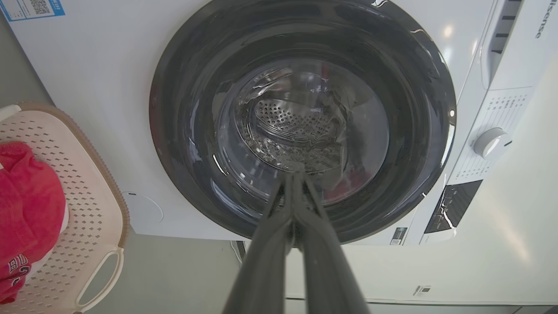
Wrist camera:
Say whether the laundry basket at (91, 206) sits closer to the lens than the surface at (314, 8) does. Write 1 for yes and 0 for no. 0
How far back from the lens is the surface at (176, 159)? Maybe 0.481 m.
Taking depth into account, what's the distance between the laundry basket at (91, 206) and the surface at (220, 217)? ~0.252 m
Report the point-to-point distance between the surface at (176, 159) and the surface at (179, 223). Approximately 0.269 m.
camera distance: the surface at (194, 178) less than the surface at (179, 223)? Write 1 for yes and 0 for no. 1
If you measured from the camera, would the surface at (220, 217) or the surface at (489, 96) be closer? The surface at (489, 96), I think.
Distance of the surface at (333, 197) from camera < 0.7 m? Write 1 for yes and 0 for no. 1
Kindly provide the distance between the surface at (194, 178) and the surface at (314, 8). It comes to 0.369 m.
